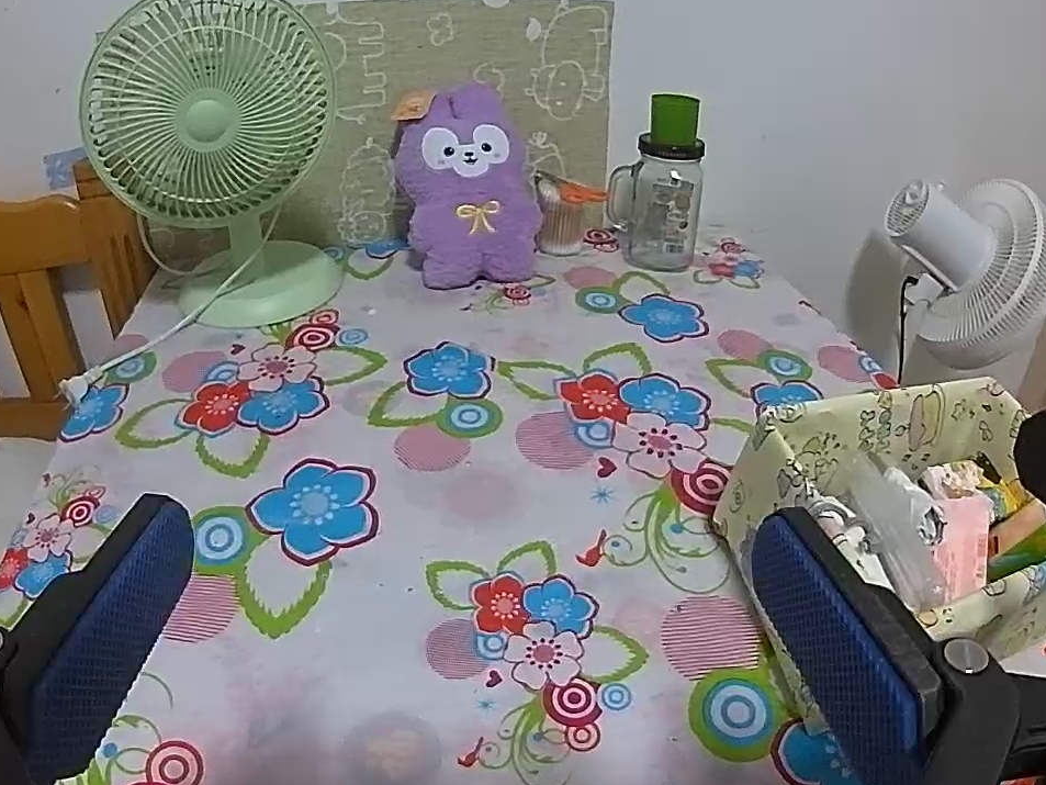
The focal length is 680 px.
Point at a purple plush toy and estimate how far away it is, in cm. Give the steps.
Location: (467, 193)
Opposite edges: (409, 200), (528, 175)
Apparent size = sqrt((528 - 409)**2 + (200 - 175)**2) = 122 px
True size ~ 12.9 cm
Depth = focal length * true size / apparent size = 680 * 12.9 / 122 = 71.9 cm
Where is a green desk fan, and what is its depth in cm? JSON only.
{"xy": [210, 138], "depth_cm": 50.4}
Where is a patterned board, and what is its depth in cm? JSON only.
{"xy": [547, 58], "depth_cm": 75.0}
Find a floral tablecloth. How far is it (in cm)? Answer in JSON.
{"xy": [462, 450], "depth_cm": 47.1}
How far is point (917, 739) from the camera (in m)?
0.06
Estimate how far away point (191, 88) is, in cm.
48.6
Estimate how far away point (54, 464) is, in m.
0.44
